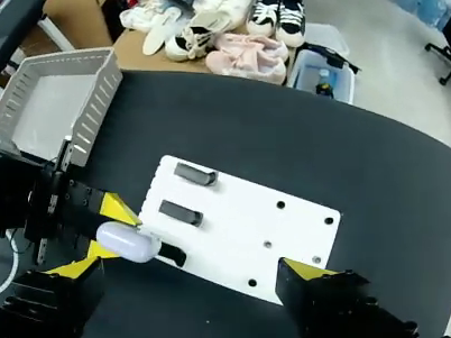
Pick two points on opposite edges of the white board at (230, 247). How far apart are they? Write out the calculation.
Physical span ≈ 15.9 cm
Opposite edges: (218, 284), (252, 182)
Span in the image = √((252 - 218)² + (284 - 182)²) = 108 px
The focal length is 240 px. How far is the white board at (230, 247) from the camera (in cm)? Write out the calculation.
Distance = focal length × physical span / span in the image = 240 × 15.9 / 108 = 35.3 cm
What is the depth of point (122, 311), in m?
0.340
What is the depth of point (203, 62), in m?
0.726
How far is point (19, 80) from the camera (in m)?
0.486
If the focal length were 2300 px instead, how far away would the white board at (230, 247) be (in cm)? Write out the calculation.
Distance = focal length × physical span / span in the image = 2300 × 15.9 / 108 = 338.6 cm
